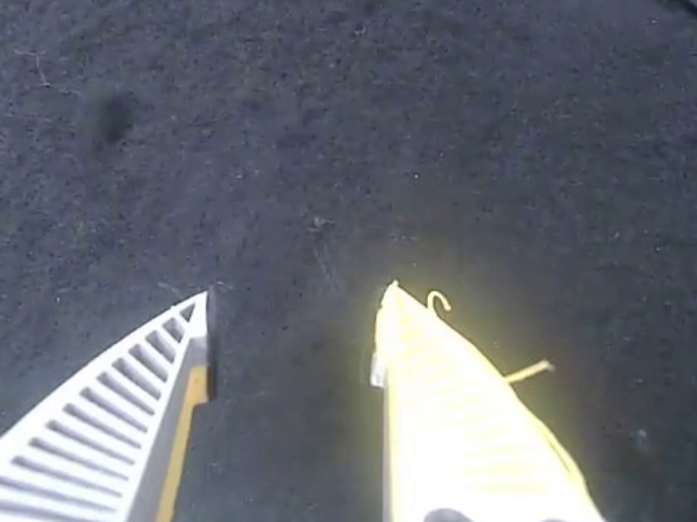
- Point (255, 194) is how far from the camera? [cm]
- ~19.9 centimeters
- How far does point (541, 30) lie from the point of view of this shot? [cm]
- ~23.3 centimeters
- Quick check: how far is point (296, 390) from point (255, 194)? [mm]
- ~59 millimeters
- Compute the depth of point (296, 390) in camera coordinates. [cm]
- ~18.2 centimeters
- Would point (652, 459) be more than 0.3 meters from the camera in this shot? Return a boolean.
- false
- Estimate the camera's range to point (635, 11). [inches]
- ~9.5 inches
